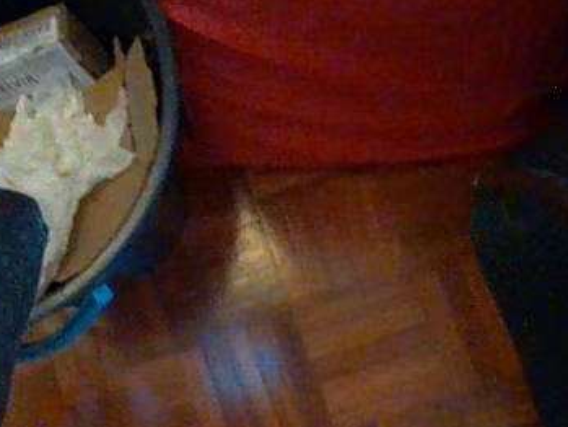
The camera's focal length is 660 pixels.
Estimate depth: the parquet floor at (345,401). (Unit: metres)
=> The parquet floor at (345,401) lies at roughly 0.628 metres from the camera.
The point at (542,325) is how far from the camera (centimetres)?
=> The estimated depth of the point at (542,325) from the camera is 8.6 centimetres.
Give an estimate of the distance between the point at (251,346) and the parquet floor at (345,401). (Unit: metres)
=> The distance of the point at (251,346) from the parquet floor at (345,401) is about 0.106 metres.
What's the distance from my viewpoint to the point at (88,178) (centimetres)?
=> In this image, the depth of the point at (88,178) is roughly 50.0 centimetres.
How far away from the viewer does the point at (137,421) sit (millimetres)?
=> The point at (137,421) lies at roughly 634 millimetres from the camera.
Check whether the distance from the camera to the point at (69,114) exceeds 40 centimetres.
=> yes
